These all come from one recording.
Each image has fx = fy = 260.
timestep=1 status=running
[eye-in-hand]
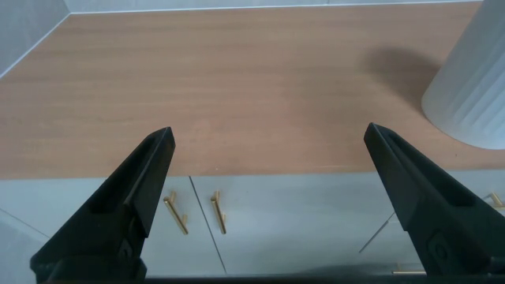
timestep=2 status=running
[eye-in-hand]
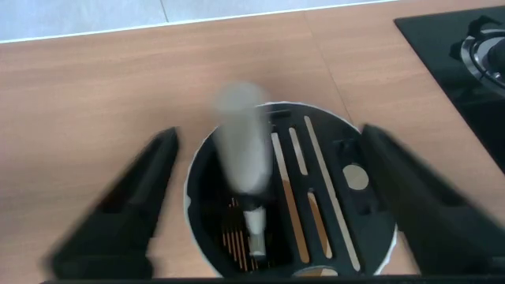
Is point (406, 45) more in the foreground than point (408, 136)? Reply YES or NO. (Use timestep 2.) NO.
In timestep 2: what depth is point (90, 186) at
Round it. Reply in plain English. The z-distance from the camera to point (90, 186) is 14 inches.
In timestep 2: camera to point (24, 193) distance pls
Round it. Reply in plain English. Along the camera's viewing axis, point (24, 193) is 14 inches out.
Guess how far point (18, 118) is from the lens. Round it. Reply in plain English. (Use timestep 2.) The range from the camera to point (18, 118) is 16 inches.
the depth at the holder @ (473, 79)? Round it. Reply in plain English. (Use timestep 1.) Relative to the camera, the holder @ (473, 79) sits at a depth of 14 inches.
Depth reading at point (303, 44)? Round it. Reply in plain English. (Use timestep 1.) Point (303, 44) has a depth from the camera of 23 inches.
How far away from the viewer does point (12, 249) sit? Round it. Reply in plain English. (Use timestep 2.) The range from the camera to point (12, 249) is 12 inches.
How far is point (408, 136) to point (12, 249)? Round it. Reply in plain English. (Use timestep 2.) A string stretched from point (408, 136) to point (12, 249) would measure 23 inches.
